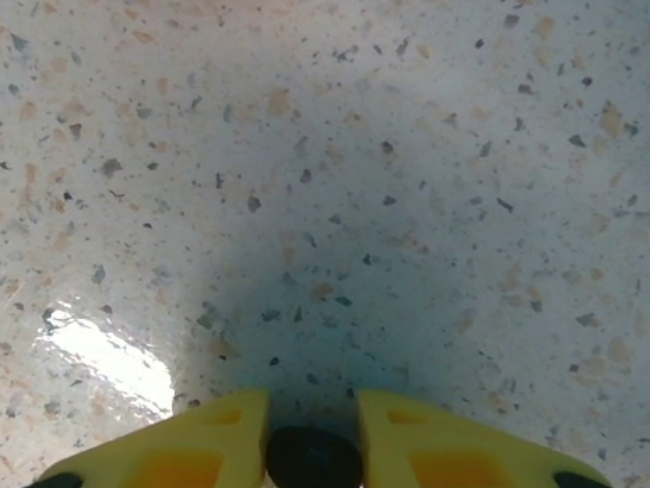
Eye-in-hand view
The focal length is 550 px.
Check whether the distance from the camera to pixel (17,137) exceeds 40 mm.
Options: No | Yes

Yes

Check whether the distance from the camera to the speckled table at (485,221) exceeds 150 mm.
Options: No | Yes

No

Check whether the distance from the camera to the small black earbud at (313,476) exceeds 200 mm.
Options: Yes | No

No

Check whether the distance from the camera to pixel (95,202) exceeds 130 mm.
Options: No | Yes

No

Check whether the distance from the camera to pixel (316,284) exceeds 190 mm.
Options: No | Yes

No

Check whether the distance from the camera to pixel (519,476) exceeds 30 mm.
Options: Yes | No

Yes

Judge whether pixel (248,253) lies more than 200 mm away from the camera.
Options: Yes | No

No

